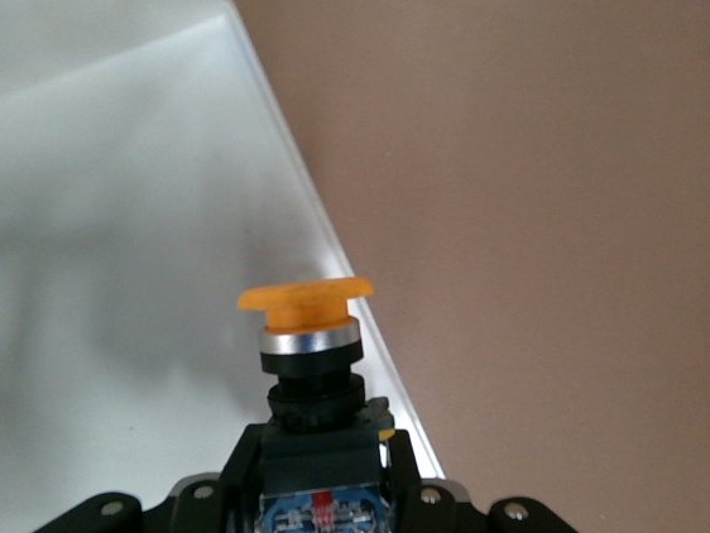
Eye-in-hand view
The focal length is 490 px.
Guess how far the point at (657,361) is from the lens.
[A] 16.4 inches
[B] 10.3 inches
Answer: A
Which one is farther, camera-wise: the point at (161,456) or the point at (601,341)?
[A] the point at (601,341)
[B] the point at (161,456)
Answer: A
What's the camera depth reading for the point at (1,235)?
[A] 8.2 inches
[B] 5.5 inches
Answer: A
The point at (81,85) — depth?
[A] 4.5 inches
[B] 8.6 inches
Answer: B
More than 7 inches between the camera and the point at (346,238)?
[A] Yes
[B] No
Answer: A
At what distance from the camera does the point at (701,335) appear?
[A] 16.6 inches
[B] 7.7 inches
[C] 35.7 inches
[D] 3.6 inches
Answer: A
